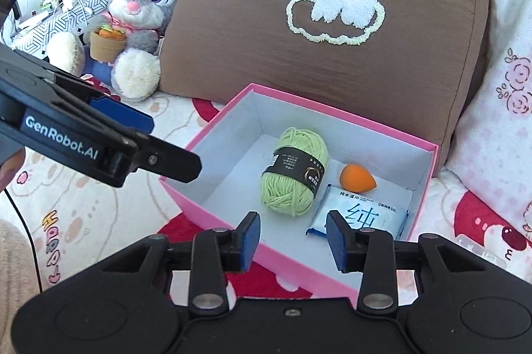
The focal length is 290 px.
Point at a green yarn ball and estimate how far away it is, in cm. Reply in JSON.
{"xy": [293, 184], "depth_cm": 36.2}
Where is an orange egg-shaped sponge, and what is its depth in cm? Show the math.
Pixel: (358, 177)
Opposite edges: (353, 192), (363, 167)
Size in the image = √((363 − 353)² + (192 − 167)²) = 27 px
Physical size ≈ 3.8 cm
Depth = focal length × physical size ÷ size in the image = 290 × 3.8 ÷ 27 = 40.8 cm
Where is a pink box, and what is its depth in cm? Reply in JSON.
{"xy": [217, 137], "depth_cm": 40.8}
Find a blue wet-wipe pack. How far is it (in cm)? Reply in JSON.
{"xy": [359, 214], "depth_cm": 37.4}
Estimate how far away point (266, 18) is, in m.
0.424
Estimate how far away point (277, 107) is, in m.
0.439
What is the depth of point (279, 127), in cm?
47.3
